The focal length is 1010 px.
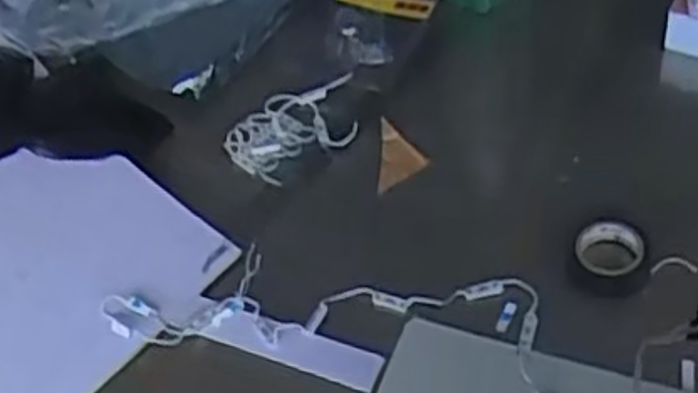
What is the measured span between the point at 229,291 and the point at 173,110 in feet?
0.65

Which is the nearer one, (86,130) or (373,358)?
(373,358)

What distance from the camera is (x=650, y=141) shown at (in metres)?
0.87

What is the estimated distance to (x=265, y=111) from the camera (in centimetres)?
86.6

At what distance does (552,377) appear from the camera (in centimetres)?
69.3

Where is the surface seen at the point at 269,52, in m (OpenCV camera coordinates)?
(-0.070, -0.127, 0.887)

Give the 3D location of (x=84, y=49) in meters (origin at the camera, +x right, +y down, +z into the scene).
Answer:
(-0.236, -0.131, 0.899)

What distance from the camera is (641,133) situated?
0.88 metres

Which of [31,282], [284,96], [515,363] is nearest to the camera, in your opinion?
[515,363]

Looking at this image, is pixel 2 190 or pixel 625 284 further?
pixel 2 190

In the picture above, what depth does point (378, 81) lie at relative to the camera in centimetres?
89.0

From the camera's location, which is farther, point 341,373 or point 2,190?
point 2,190

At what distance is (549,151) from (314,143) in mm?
201

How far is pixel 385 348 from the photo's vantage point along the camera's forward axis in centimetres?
71.9

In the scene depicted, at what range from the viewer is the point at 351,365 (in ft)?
2.35

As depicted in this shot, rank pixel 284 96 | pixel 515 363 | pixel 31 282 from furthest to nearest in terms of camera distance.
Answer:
1. pixel 284 96
2. pixel 31 282
3. pixel 515 363

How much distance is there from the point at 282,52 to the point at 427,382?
338 mm

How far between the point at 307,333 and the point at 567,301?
0.19 meters

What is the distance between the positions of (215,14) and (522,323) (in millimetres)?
414

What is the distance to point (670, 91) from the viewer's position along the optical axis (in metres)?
0.92

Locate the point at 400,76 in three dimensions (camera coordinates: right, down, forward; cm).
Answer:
(4.6, -10.7, 89.3)

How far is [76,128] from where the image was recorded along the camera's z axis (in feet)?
2.81

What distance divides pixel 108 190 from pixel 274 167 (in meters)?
0.14
